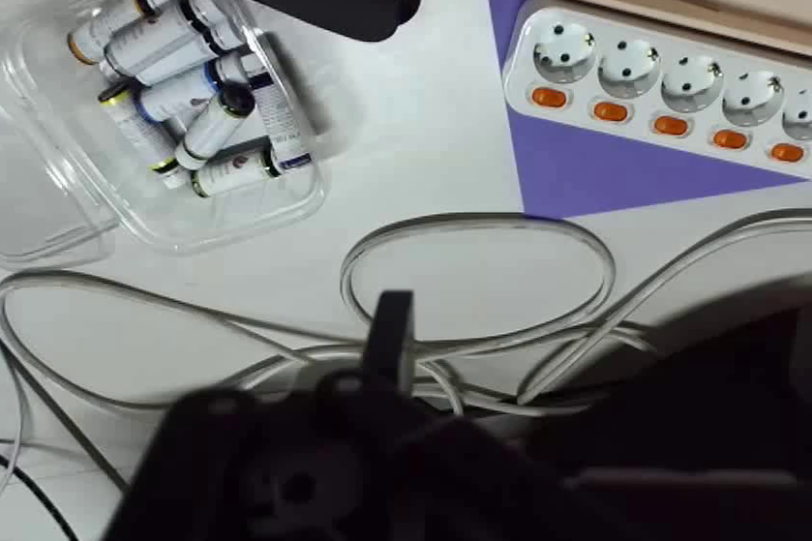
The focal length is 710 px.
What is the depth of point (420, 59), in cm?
48.7
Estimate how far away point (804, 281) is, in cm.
59.9
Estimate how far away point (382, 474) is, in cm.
9.9
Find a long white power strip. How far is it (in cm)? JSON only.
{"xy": [619, 75], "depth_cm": 46.6}
